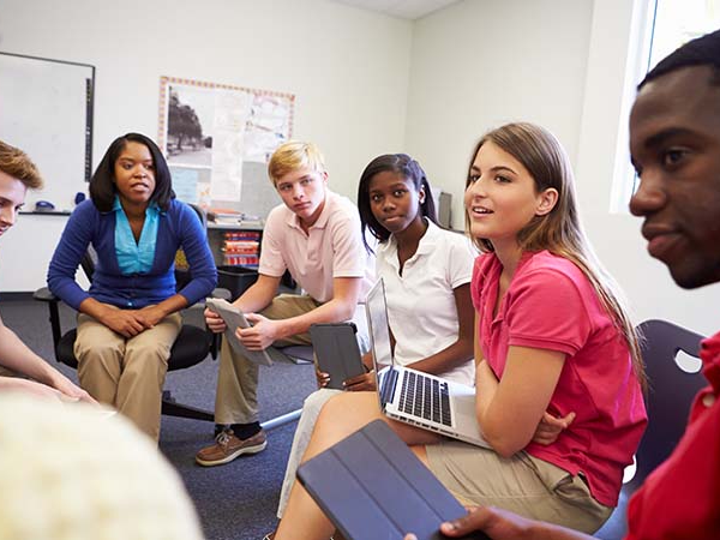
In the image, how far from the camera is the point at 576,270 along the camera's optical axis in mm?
1165

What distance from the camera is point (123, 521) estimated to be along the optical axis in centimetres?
21

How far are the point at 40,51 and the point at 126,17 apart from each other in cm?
66

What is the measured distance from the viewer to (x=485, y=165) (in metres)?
1.37

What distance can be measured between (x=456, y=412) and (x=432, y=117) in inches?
162

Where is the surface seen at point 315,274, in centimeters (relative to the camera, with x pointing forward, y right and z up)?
(233, -18, -2)

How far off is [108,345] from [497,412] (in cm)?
142

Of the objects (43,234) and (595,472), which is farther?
(43,234)

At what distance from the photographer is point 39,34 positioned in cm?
403

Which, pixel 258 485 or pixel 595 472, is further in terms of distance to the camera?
pixel 258 485

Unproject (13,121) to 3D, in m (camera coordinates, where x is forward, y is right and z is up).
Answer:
(3.99, -2.39, 1.02)

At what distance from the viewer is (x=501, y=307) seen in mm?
1256

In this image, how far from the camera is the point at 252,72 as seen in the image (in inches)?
188

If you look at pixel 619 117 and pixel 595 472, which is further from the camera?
pixel 619 117

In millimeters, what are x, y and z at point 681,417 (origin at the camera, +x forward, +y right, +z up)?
(1193, 645, -296)

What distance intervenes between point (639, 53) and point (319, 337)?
256 centimetres

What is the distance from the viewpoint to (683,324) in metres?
2.85

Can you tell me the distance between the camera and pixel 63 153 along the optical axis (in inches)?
166

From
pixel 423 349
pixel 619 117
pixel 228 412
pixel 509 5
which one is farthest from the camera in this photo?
pixel 509 5

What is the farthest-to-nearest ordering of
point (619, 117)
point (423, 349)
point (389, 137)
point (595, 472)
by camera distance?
point (389, 137) > point (619, 117) > point (423, 349) > point (595, 472)

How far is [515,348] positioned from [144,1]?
14.1ft

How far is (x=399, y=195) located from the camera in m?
1.91

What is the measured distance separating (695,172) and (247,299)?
78.3 inches
